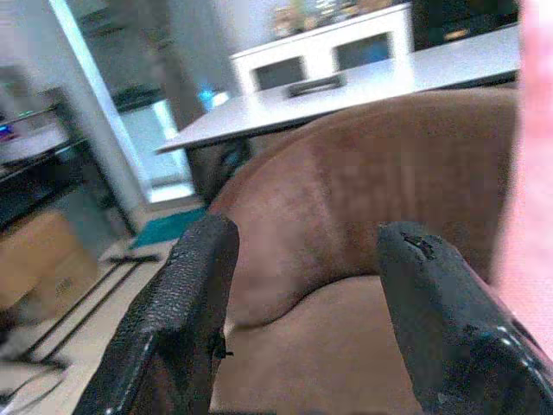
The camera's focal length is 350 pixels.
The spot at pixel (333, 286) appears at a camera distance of 823 millimetres.
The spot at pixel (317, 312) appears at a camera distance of 755 millimetres.
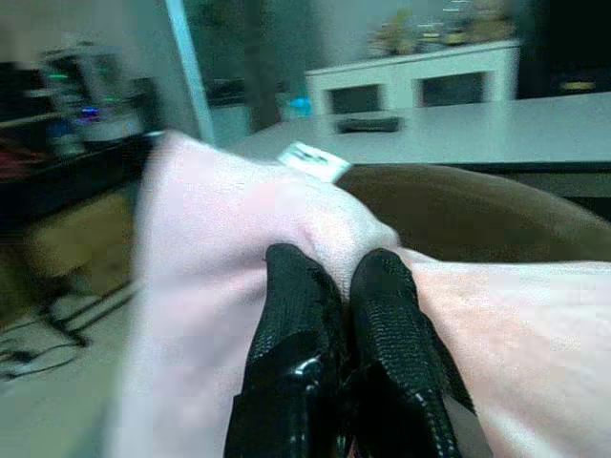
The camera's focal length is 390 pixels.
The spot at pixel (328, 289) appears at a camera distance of 76 millimetres.
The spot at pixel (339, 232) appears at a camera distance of 91 millimetres.
